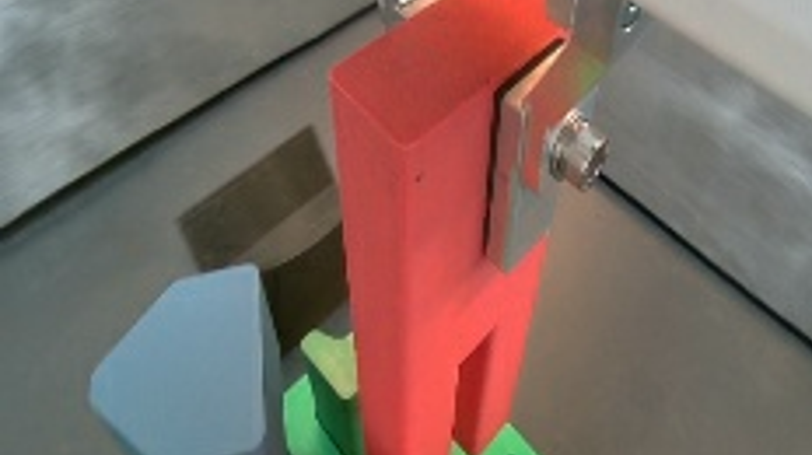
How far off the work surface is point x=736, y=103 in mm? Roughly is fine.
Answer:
64 mm
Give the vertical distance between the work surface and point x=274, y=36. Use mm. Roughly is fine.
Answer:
19 mm
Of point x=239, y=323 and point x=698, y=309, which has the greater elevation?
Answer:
Point x=239, y=323
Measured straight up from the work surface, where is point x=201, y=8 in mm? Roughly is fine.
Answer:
49 mm
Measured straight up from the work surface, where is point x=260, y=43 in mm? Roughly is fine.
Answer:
19 mm
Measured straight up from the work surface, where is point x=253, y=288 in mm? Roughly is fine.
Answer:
150 mm
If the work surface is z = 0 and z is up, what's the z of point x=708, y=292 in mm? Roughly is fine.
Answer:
0 mm
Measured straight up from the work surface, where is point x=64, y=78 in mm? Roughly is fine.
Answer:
51 mm
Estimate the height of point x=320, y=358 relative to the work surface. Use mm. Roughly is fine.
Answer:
100 mm
